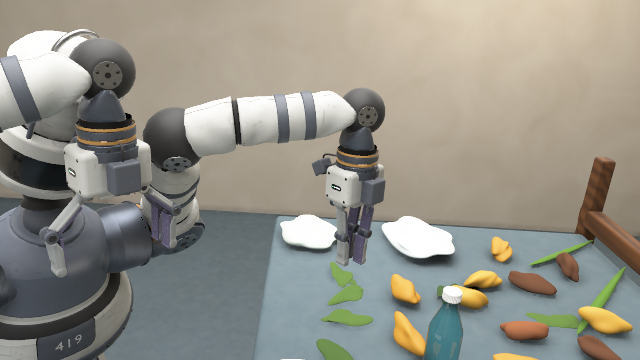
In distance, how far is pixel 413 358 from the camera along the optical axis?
1.045m

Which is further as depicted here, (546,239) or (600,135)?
(600,135)

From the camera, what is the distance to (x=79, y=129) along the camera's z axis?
568 mm

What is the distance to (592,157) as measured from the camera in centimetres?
339.6

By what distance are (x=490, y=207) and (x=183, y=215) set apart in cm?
297.3

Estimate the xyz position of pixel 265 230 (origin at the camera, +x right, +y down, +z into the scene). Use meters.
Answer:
(-0.343, 0.318, 3.269)

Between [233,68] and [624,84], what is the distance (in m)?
2.426

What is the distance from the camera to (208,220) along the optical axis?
334.6 centimetres

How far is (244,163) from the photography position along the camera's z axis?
11.118 ft

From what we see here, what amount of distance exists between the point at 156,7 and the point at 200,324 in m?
1.861

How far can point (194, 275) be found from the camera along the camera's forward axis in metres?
2.710

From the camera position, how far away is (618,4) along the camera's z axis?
3.070 metres

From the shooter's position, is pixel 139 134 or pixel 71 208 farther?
pixel 139 134

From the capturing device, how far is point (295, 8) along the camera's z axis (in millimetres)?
3062

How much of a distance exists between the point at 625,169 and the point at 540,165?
0.568m

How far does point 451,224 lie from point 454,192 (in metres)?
0.235

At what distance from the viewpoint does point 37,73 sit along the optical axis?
0.514m

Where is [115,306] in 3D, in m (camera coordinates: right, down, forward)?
(-0.364, 0.225, 0.924)

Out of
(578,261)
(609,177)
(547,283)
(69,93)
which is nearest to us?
(69,93)

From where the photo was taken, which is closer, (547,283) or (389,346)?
(389,346)

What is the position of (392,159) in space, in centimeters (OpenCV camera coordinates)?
(47.3, -13.4, 338.9)

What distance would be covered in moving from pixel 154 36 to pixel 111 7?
0.286 meters

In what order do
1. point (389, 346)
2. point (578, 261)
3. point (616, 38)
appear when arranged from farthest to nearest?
point (616, 38)
point (578, 261)
point (389, 346)
